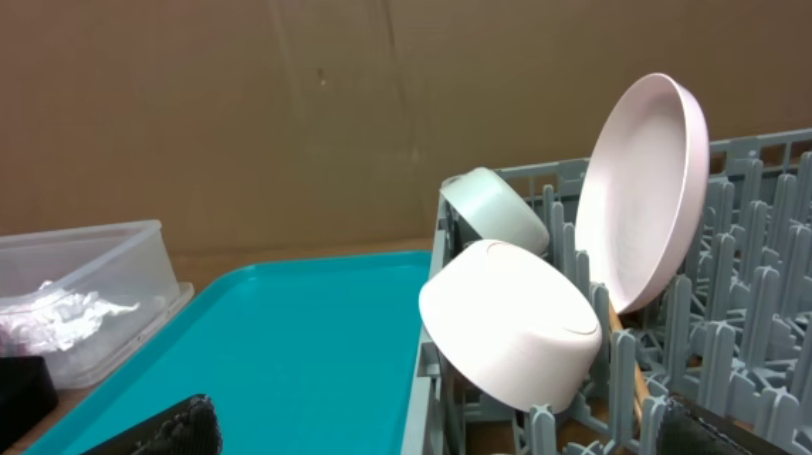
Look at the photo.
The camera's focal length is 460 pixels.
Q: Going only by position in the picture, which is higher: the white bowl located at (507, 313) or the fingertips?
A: the white bowl located at (507, 313)
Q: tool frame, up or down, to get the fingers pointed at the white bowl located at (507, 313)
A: down
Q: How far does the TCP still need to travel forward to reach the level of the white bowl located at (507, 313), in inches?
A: 5.5 in
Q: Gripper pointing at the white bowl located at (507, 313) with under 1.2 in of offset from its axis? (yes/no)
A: no
